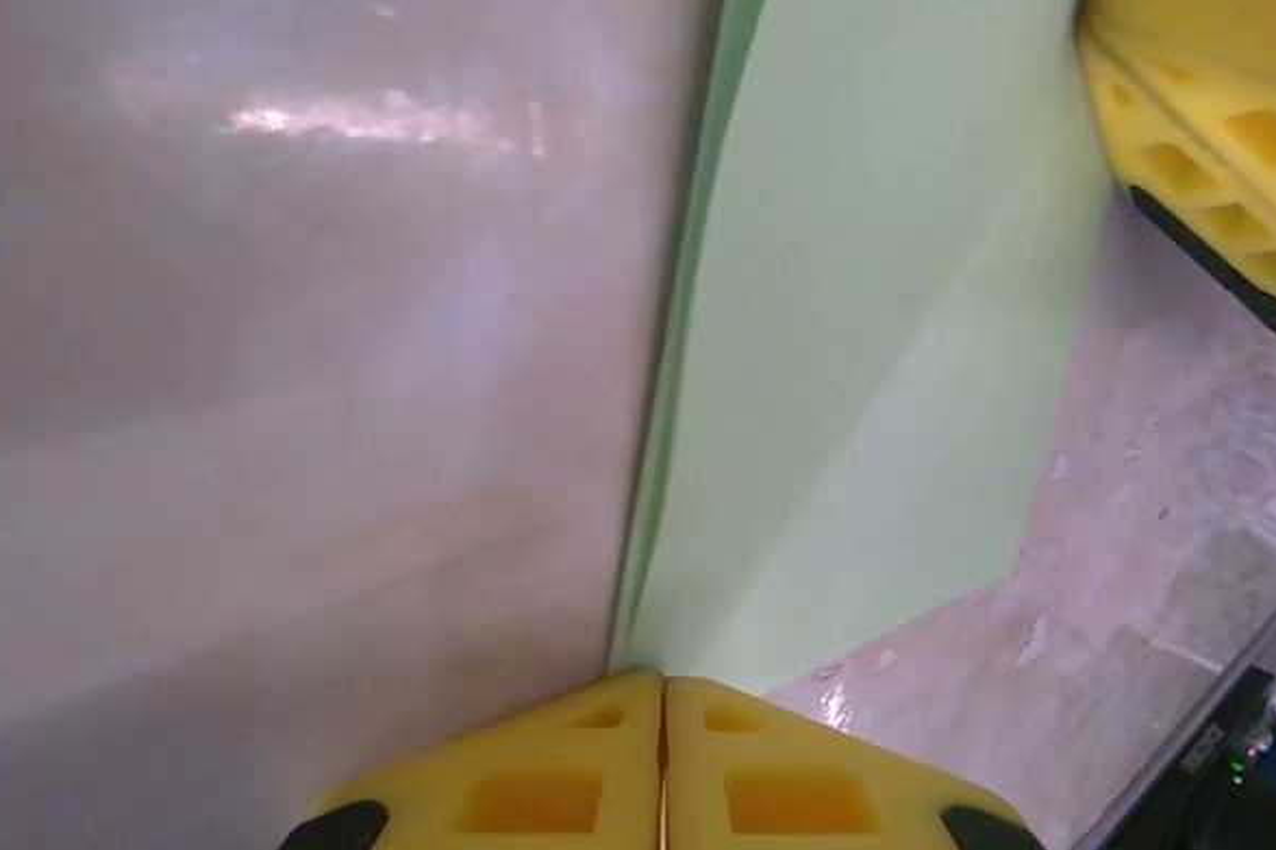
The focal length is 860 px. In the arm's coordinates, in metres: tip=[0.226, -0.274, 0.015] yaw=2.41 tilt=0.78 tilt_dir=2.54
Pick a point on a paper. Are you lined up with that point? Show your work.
Paper: at (901, 190)
Spot straight below the gripper: (652, 708)
Offset right in the picture ≈ 0.038 m
Offset up in the picture ≈ 0.054 m
Picture right, in the arm's axes = (cos(yaw), sin(yaw)) = (cos(2.41), sin(2.41)) = (-0.744, 0.668)
Picture up, in the arm's axes = (-sin(yaw), cos(yaw)) = (-0.668, -0.744)
Move = offset right × picture right + offset up × picture up = 0.038 × (-0.744, 0.668) + 0.054 × (-0.668, -0.744) = (-0.064, -0.015) m
Target = tip + move = (0.226, -0.274) + (-0.064, -0.015) = (0.162, -0.289) m
Length of the move = √((-0.064)² + (-0.015)²) = 0.066 m
Lined up (within 0.02 m)? 0.066 ≥ 0.02, so no
